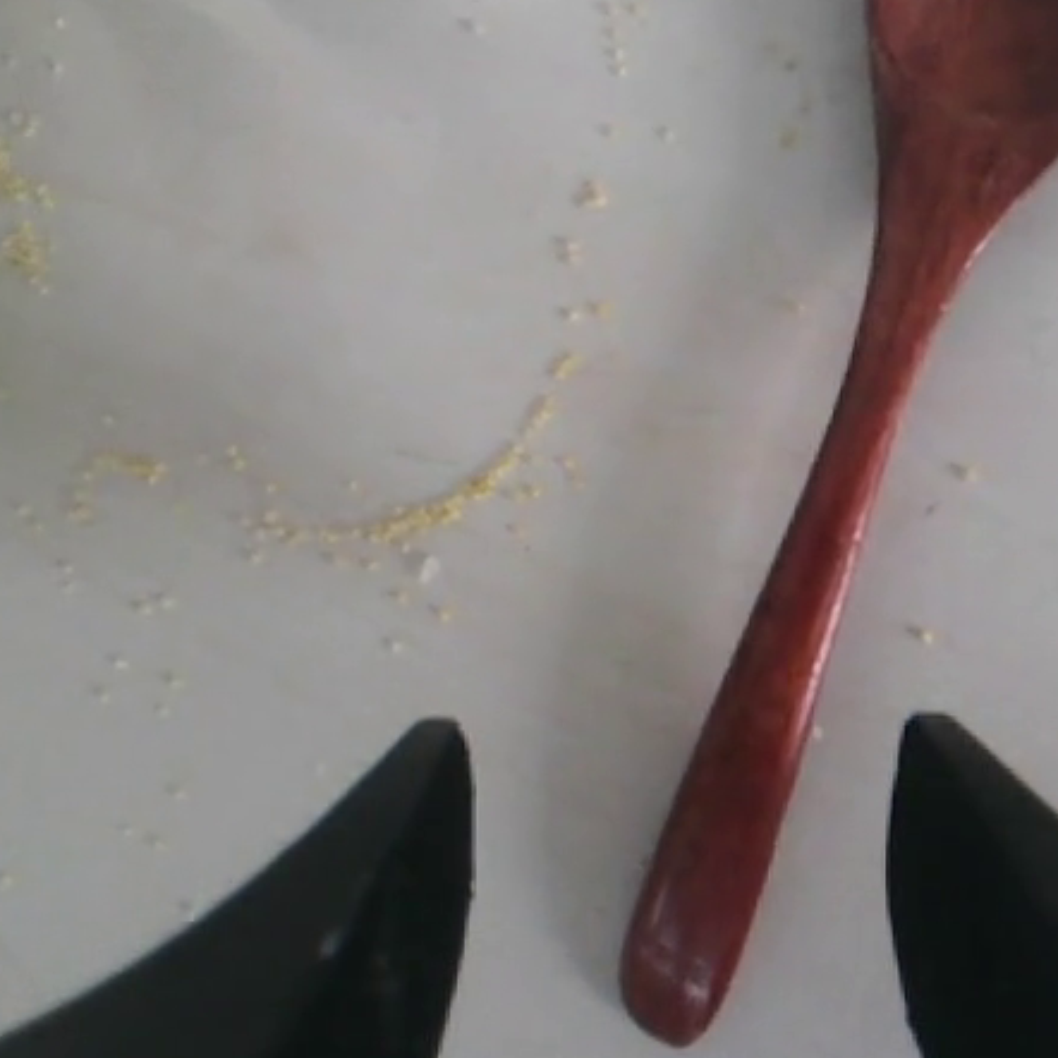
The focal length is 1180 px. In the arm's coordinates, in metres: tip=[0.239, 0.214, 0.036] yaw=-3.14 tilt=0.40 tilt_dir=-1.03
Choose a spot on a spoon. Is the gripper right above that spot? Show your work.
Spoon: pixel (1004, 61)
Going straight down, the gripper lands at: (736, 724)
Offset right in the picture ~ 0.033 m
Offset up in the picture ~ 0.087 m
Picture right, in the arm's axes = (cos(yaw), sin(yaw)) = (cos(-3.14), sin(-3.14)) = (-1.000, -0.002)
Picture up, in the arm's axes = (-sin(yaw), cos(yaw)) = (0.002, -1.000)
Move = offset right * picture right + offset up * picture up = 0.033 * (-1.000, -0.002) + 0.087 * (0.002, -1.000) = (-0.033, -0.087) m
Goal = tip + move = (0.239, 0.214) + (-0.033, -0.087) = (0.206, 0.127) m
Length of the move = sqrt((-0.033)**2 + (-0.087)**2) = 0.093 m
Lined up (within 0.02 m)? 0.093 >= 0.02, so no
